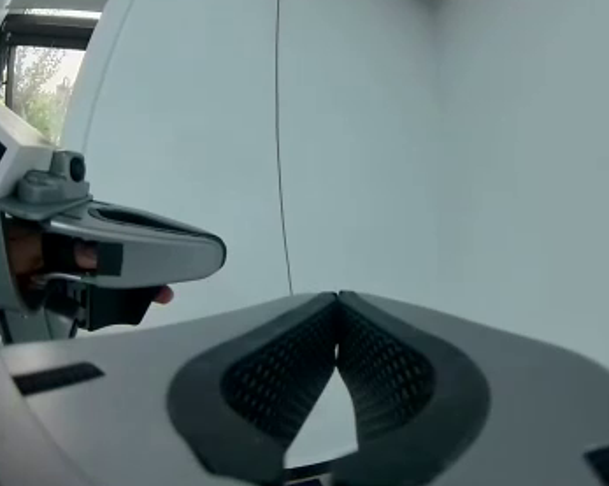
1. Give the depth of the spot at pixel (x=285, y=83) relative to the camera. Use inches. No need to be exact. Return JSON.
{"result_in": 34}
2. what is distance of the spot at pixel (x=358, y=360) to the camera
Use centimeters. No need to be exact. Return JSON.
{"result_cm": 10}
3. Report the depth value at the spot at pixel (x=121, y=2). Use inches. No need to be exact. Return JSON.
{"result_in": 25}
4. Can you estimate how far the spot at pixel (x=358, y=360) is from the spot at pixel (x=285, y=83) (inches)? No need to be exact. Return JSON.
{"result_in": 40}
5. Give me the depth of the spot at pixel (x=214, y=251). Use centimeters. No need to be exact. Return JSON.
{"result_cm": 16}
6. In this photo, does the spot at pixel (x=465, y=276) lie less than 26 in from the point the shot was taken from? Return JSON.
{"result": false}
